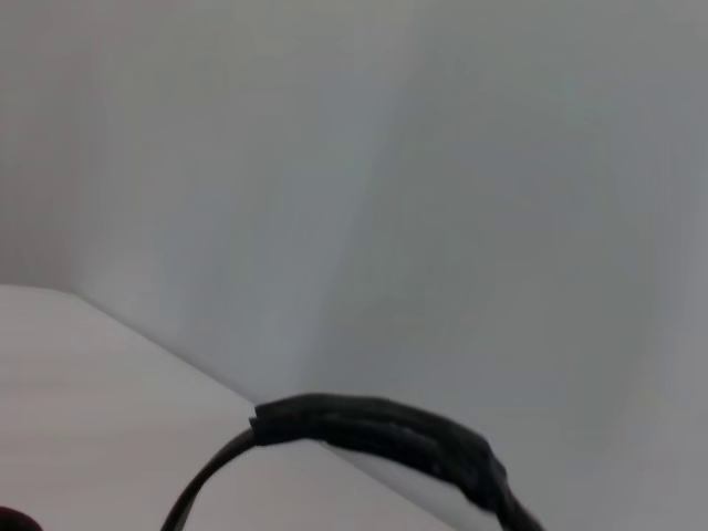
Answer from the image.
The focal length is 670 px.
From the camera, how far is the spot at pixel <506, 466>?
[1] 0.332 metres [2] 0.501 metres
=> 2
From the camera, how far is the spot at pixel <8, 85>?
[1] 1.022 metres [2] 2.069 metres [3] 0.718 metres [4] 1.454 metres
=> 1
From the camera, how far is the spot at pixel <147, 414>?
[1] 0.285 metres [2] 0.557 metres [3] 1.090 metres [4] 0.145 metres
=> 2
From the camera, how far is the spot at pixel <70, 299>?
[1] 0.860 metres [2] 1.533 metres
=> 1
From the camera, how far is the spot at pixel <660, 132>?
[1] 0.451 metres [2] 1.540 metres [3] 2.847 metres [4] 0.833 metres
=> 1
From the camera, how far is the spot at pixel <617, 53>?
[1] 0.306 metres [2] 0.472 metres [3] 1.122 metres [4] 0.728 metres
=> 2
